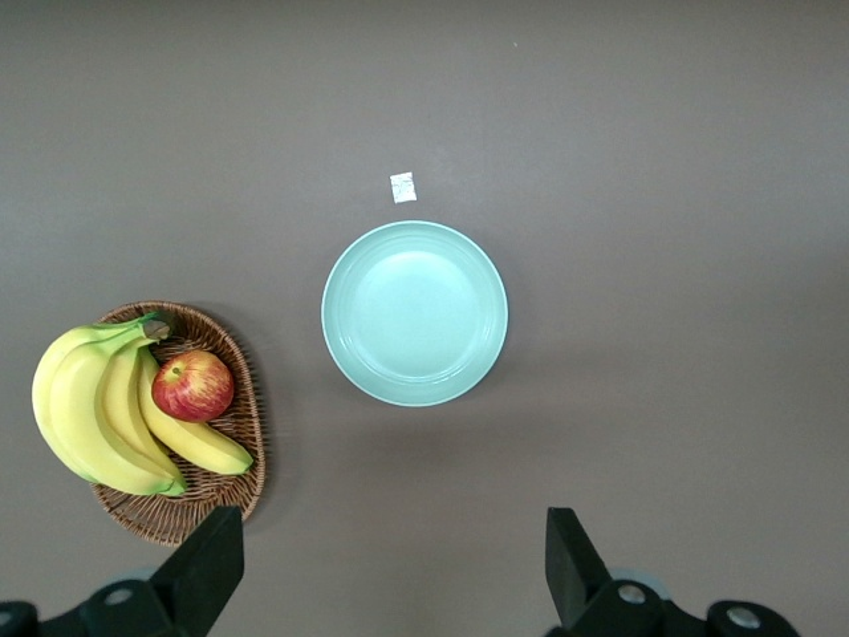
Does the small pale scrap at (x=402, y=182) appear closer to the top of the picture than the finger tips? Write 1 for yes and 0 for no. 1.
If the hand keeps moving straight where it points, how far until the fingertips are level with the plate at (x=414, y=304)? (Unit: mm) 403 mm.
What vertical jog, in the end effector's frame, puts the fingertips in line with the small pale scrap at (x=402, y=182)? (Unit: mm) 179 mm up.
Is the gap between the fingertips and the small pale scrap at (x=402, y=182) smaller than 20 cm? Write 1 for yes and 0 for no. 0
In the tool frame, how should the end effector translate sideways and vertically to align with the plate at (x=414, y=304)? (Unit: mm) 6 mm left, 49 mm up.
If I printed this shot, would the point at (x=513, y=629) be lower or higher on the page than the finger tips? Lower.
